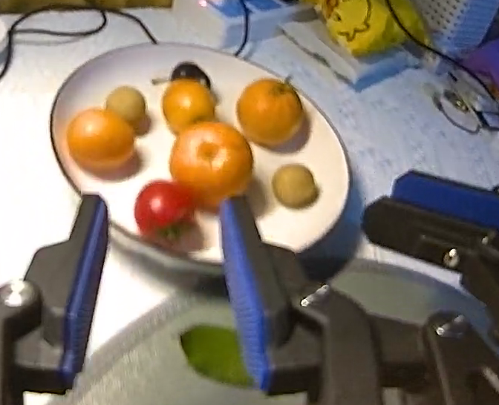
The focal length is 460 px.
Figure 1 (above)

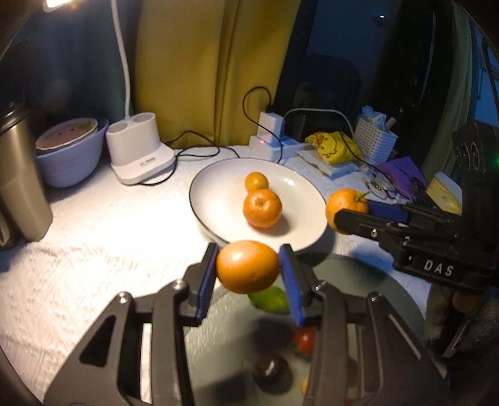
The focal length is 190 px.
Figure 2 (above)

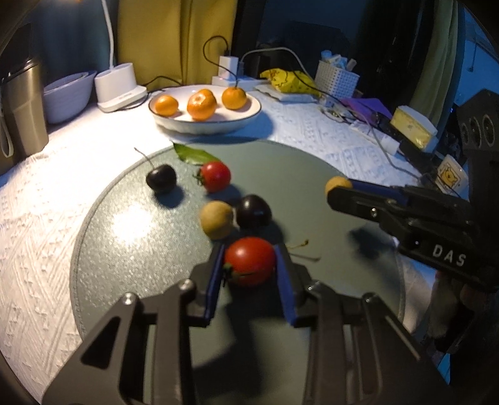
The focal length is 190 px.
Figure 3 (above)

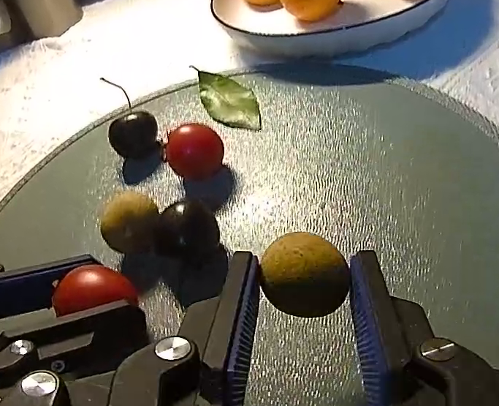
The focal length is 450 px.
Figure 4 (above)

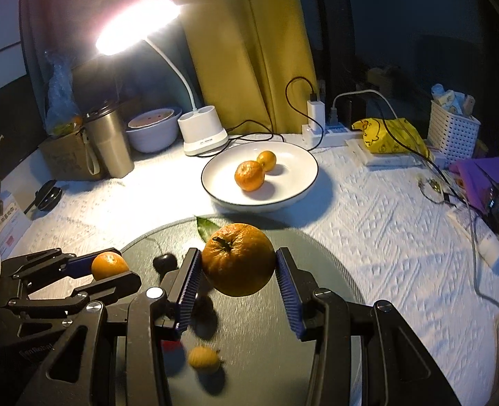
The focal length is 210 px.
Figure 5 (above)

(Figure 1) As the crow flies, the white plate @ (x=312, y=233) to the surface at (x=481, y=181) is 21.4 centimeters.
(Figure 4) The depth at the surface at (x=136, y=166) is 24.5 centimeters.
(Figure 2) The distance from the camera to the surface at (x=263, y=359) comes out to 10.9 centimeters.
